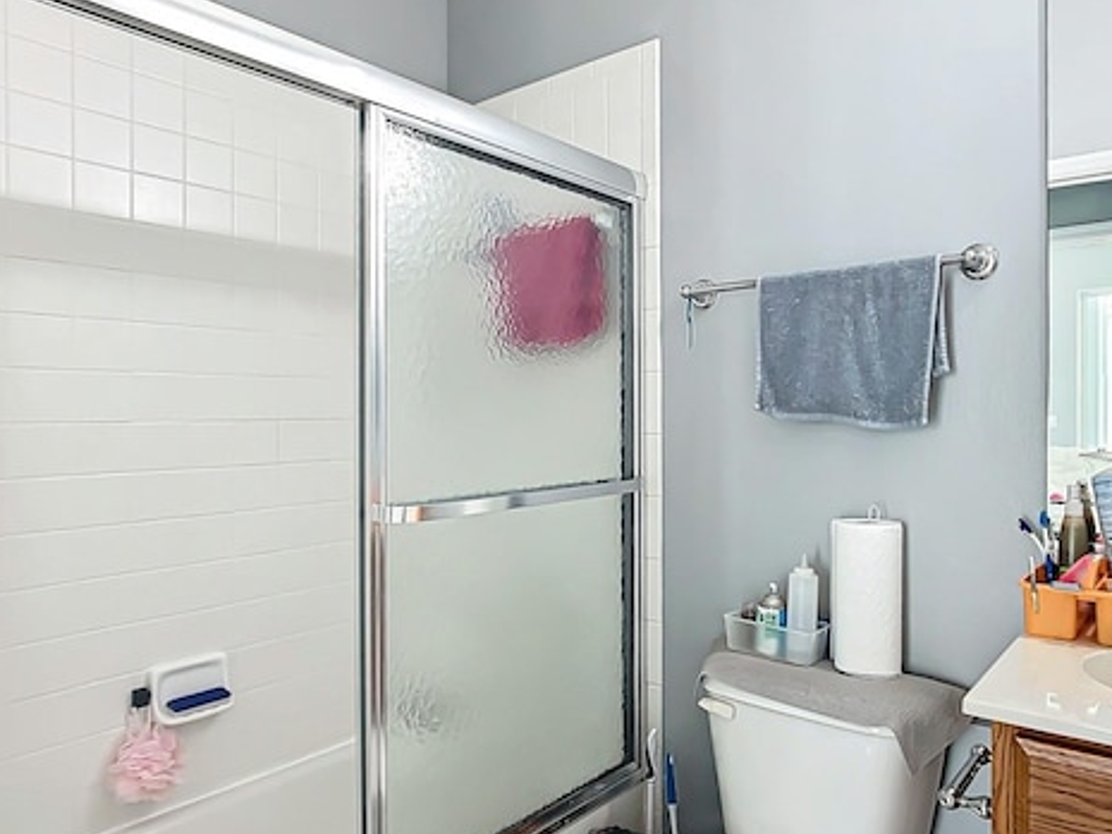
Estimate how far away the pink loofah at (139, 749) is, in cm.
171.9
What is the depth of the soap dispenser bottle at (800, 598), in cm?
163.8
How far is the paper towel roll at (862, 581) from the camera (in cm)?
154.2
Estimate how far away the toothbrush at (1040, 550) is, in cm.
141.1
